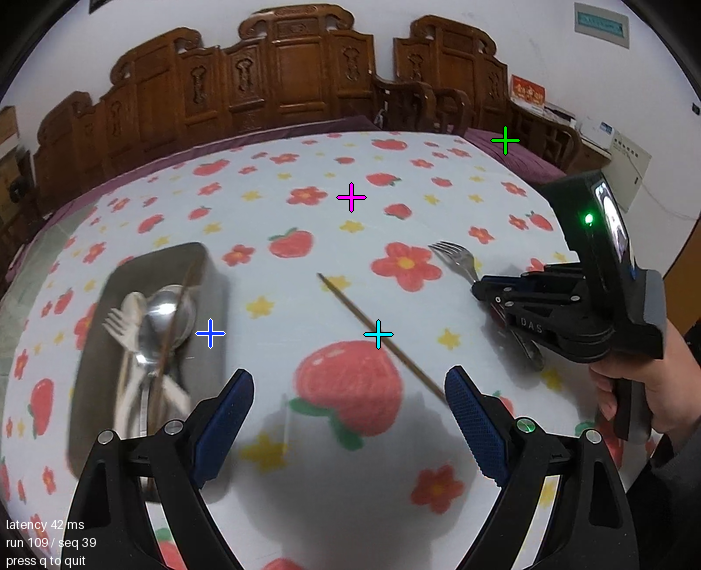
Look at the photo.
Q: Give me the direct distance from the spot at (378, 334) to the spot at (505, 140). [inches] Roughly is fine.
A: 53
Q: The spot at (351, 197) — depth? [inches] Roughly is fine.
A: 14
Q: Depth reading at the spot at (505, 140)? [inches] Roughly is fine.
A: 40
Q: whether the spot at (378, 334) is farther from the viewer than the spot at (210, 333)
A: Yep.
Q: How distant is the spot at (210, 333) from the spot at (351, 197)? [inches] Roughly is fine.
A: 10
